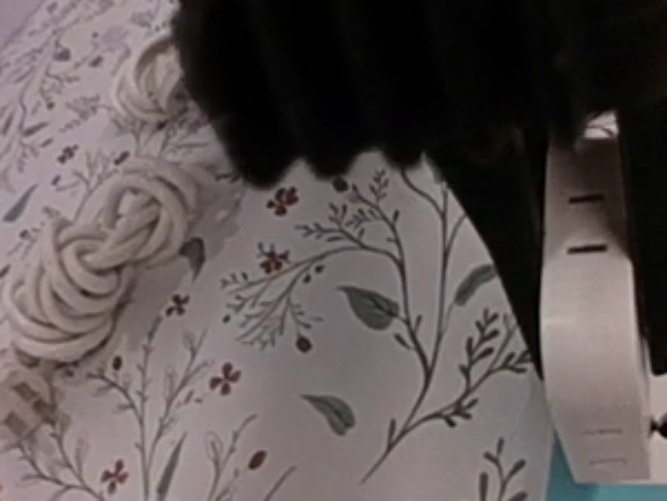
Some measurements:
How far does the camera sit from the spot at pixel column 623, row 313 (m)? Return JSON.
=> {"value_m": 0.120}
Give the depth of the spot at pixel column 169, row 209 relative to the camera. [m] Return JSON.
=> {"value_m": 0.333}
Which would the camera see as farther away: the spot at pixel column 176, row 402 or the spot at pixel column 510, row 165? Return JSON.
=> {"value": "spot at pixel column 176, row 402"}
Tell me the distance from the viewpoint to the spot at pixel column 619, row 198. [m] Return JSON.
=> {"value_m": 0.132}
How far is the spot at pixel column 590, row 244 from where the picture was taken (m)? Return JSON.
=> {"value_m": 0.129}
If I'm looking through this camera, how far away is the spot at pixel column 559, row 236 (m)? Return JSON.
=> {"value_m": 0.133}
